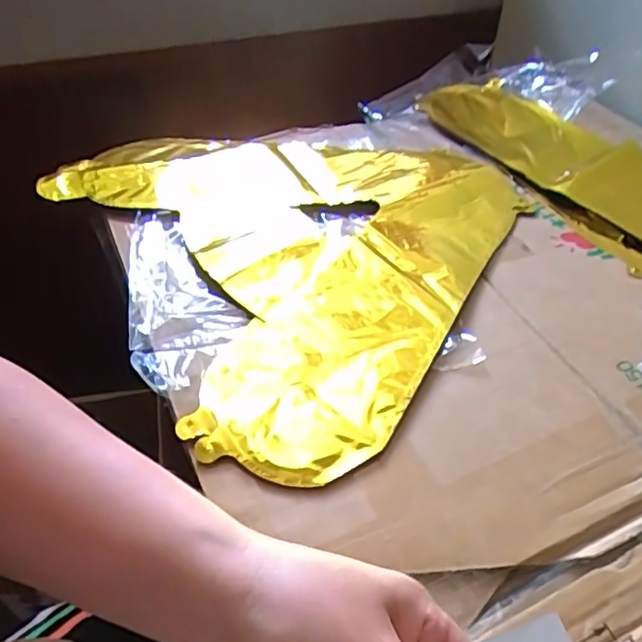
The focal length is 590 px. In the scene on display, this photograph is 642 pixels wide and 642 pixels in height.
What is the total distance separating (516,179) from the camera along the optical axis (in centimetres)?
58.4

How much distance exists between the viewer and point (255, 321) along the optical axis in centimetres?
41.3

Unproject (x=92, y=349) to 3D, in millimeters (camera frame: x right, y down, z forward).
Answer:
(-246, 31, 636)

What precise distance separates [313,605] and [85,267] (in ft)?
1.48

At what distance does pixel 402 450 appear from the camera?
0.35 metres

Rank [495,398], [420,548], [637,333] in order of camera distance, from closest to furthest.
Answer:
[420,548] < [495,398] < [637,333]

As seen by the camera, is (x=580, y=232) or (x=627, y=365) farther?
(x=580, y=232)

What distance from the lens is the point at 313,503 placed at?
1.052 ft

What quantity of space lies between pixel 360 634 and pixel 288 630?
0.084 ft

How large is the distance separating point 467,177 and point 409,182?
2.38 inches

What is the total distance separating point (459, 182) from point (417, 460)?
0.31m

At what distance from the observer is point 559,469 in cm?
34.1

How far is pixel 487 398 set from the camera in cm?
37.8

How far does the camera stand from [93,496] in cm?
23.4

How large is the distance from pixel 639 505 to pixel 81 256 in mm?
493

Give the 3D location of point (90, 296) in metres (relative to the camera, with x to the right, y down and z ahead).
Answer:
(-0.232, -0.025, 0.594)

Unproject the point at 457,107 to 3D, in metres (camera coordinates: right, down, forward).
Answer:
(0.170, -0.267, 0.739)

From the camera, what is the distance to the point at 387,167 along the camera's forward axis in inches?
22.53

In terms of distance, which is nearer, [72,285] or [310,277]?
[310,277]

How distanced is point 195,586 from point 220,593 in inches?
0.40

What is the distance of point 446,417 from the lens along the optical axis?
1.200 feet

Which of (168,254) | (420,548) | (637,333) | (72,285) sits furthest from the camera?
(72,285)
